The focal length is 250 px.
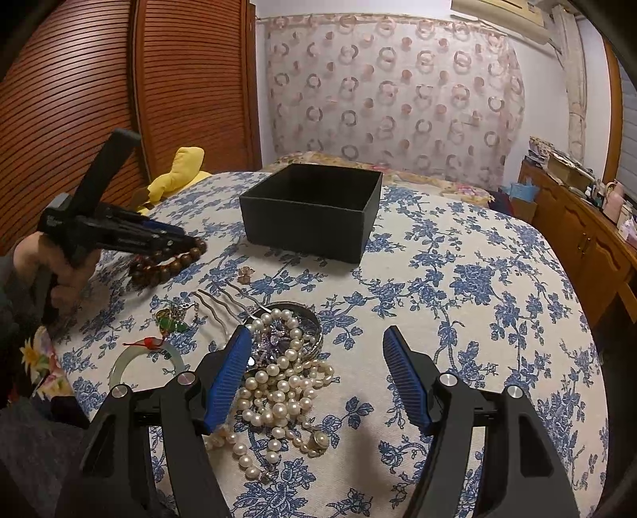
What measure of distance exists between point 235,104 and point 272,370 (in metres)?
1.414

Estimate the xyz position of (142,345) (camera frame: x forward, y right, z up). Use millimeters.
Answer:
(155, -142, -62)

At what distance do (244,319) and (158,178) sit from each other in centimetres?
62.4

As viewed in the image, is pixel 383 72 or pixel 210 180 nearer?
pixel 210 180

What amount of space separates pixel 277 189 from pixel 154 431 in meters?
0.290

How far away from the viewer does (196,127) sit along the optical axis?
90.0 centimetres

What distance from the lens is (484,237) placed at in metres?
0.275

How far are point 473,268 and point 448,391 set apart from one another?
20.9cm

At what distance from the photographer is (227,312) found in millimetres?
193

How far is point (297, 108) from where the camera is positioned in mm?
1919

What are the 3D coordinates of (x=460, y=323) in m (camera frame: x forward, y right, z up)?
(0.175, 0.118, -0.045)

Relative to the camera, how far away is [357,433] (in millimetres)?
118

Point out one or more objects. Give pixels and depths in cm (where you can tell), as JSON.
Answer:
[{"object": "metal hair comb", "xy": [214, 307], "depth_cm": 19.8}, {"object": "pearl necklace", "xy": [278, 381]}, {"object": "small green pendant", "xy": [168, 322], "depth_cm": 18.2}, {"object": "pale jade bangle", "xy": [147, 361]}, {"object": "round dish", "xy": [306, 318], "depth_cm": 17.1}]

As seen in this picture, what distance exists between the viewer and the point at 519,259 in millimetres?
236

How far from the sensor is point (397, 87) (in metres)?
1.543

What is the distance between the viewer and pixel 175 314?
7.49 inches

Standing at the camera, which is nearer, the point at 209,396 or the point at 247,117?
the point at 209,396
